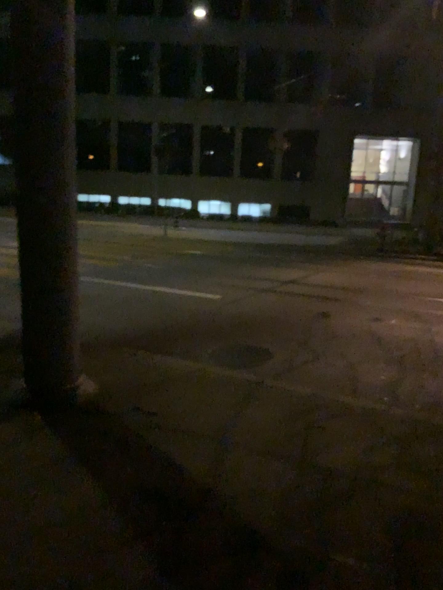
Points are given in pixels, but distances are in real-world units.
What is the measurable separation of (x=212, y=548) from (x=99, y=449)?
1.03 meters

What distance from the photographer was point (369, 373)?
4738mm

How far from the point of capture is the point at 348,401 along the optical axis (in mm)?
3891

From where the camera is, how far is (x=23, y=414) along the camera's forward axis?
3.37m

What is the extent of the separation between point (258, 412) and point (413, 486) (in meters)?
1.19

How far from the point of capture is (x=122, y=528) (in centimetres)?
217

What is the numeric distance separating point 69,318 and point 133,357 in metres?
1.24

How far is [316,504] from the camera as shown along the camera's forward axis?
2.34 metres

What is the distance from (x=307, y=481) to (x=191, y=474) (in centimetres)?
59

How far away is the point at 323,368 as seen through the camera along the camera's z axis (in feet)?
15.6

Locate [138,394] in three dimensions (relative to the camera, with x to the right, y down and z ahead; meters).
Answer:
(-0.62, 0.80, 3.75)

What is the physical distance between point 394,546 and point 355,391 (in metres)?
2.12

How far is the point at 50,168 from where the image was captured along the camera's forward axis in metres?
3.31

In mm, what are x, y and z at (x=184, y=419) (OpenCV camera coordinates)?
(-238, 865, 3281)

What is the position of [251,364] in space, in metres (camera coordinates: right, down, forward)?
(0.29, 0.72, 4.70)

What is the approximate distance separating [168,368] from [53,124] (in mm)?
2223

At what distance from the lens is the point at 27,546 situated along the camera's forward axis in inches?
80.4

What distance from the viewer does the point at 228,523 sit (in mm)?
2207
